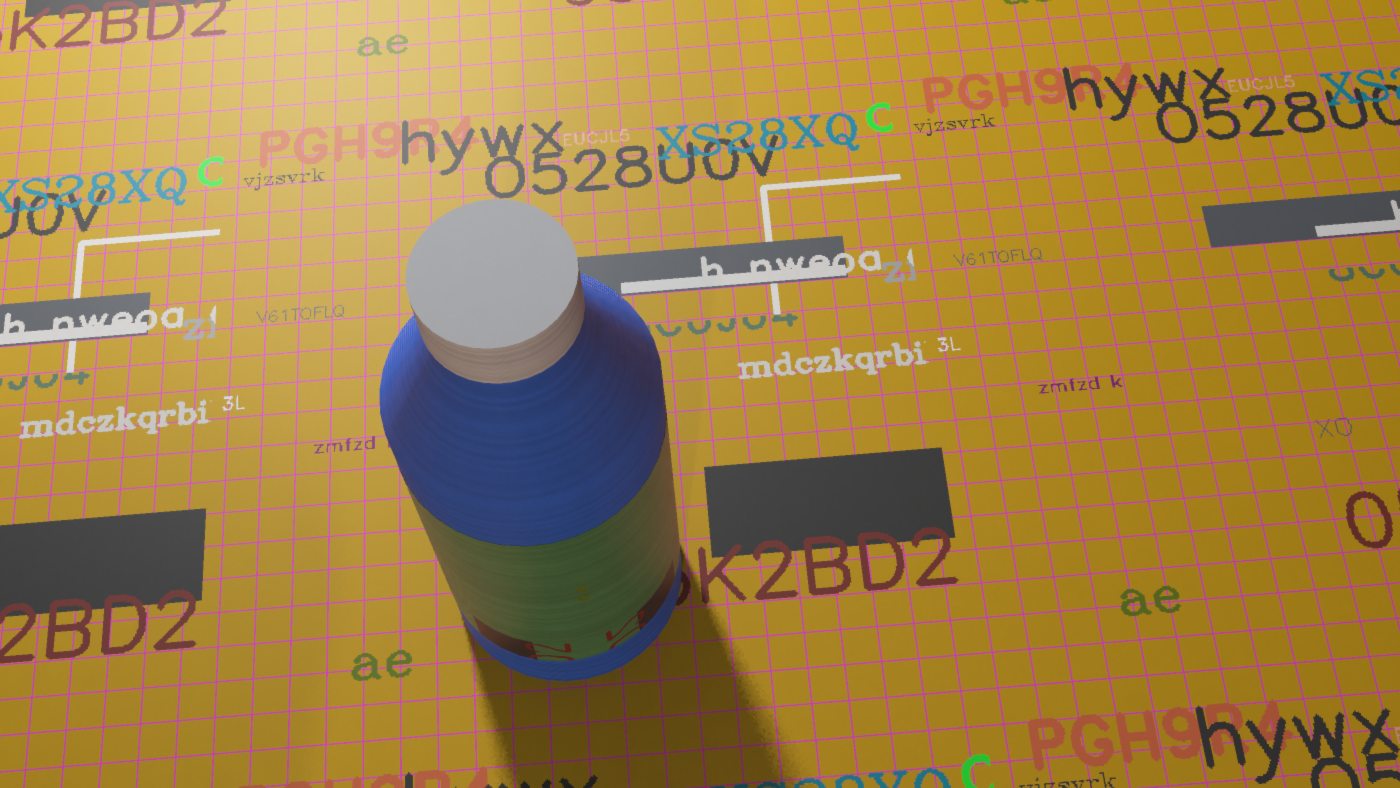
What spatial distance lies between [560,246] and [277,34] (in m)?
0.236

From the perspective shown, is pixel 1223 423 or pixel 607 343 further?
pixel 1223 423

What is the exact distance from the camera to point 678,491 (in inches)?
17.72

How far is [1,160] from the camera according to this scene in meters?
0.501

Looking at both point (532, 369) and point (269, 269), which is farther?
point (269, 269)

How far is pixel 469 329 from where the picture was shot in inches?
12.17

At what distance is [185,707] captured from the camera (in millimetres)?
429

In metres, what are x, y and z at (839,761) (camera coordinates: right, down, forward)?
(0.032, 0.085, 0.418)

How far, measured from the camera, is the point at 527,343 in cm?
30.9

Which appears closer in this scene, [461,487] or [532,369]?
[532,369]

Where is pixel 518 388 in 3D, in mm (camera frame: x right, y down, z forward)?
(-32, -1, 323)

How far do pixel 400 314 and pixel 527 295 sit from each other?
0.560 feet

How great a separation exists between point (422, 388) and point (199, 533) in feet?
0.464

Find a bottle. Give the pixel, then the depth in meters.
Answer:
(534, 443), 0.331 meters

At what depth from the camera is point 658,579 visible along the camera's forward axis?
1.332 feet

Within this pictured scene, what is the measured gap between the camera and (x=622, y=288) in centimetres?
47.7

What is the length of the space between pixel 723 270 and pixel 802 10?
0.088 meters

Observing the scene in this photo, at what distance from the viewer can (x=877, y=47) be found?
51.0 centimetres
